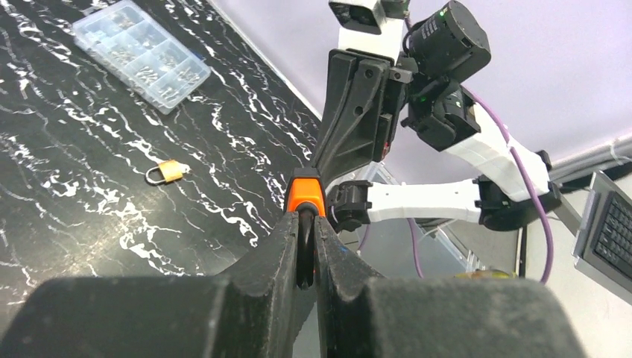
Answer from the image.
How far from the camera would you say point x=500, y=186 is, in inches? 19.0 inches
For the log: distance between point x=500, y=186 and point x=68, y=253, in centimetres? 63.5 centimetres
